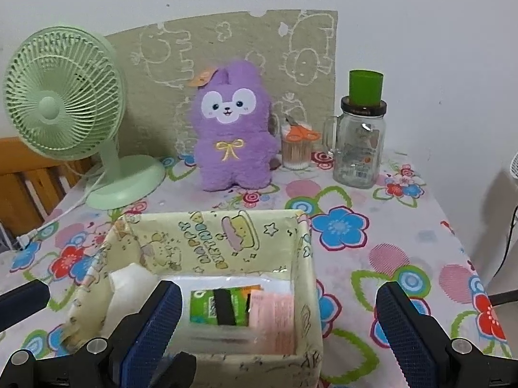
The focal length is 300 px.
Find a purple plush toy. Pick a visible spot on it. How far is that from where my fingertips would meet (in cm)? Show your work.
Where the fingertips would meet: at (280, 288), depth: about 12.9 cm
Purple plush toy: at (236, 148), depth: about 45.1 cm
Forward = object depth - fingertip depth = 45.1 - 12.9 = 32.2 cm
Right of the fingertips: about -6.6 cm
Down from the fingertips: about -12.9 cm
Distance = sqrt(forward^2 + right^2 + down^2) = sqrt(32.2^2 + (-6.6)^2 + (-12.9)^2) = 35.3 cm
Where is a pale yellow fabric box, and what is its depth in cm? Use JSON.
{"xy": [263, 241], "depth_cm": 29.2}
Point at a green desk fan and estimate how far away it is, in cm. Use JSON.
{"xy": [63, 83], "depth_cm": 28.8}
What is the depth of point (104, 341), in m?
0.070
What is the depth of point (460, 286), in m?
0.304
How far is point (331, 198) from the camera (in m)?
0.459
